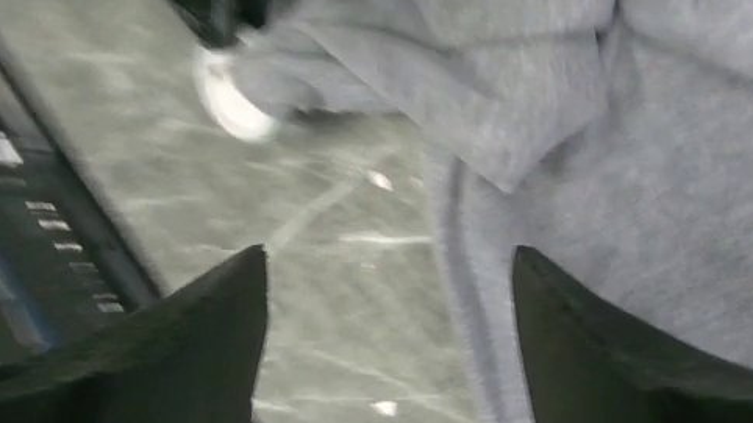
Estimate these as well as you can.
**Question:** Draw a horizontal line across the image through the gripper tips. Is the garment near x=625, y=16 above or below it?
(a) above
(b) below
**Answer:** (a)

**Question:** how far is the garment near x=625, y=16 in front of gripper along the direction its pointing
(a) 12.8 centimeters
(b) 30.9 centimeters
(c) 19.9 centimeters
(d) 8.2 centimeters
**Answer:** (d)

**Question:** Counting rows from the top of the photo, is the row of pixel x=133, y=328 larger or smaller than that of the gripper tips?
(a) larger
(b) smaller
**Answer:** (a)

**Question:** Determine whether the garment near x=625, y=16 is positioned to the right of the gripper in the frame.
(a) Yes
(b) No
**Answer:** (a)

